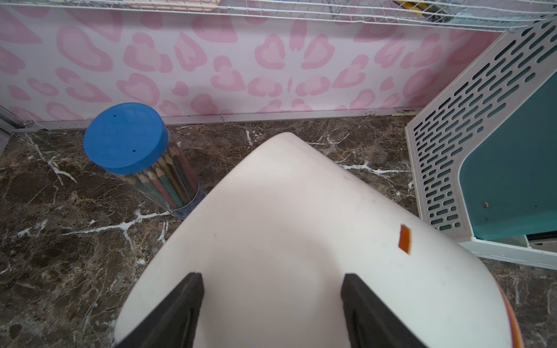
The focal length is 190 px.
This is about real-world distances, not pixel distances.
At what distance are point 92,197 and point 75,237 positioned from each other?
66mm

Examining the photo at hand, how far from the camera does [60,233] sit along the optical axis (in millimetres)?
326

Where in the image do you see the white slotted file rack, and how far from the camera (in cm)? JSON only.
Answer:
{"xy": [467, 120], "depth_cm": 31.7}

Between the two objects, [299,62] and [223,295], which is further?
[299,62]

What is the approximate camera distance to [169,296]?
77 millimetres

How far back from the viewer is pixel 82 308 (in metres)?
0.289

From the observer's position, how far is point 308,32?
12.24 inches

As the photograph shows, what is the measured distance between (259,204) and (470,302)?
0.393ft

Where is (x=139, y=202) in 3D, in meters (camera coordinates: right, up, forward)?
(-0.238, -0.049, 0.352)

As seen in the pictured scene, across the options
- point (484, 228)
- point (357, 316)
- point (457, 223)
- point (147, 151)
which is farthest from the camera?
point (457, 223)

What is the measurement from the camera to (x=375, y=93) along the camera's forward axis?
43.6 cm

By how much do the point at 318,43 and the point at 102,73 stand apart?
369 millimetres

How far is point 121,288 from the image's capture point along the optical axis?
302mm

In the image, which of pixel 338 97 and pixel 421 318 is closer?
pixel 421 318

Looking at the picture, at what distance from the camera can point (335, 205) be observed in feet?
0.389

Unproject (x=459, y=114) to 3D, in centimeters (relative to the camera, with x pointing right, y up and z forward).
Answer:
(32.0, 9.4, 33.3)

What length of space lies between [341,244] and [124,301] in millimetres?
355

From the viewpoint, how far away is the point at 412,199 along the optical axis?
38.7 centimetres

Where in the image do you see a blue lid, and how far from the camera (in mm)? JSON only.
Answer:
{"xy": [126, 138], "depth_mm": 173}
